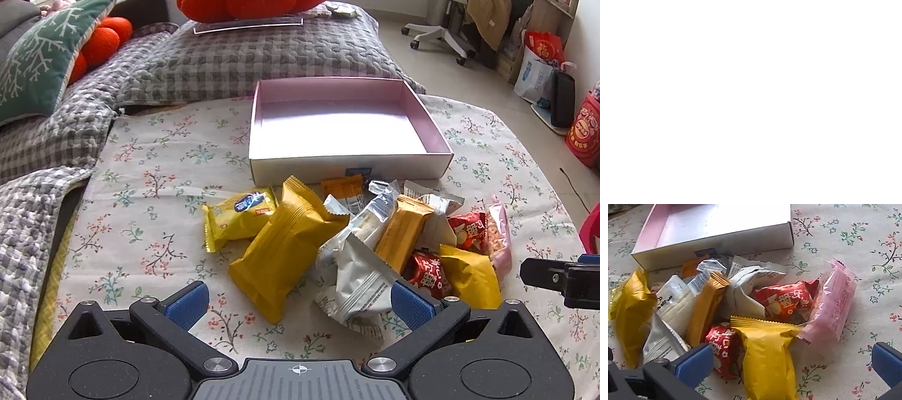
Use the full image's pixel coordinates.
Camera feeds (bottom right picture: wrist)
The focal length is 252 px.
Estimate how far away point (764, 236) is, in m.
0.32
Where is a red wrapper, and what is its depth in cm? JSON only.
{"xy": [724, 348], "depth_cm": 24.0}
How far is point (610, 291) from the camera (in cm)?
36.1
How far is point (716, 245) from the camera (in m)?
0.33
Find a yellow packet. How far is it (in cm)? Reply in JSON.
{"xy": [768, 361], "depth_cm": 21.4}
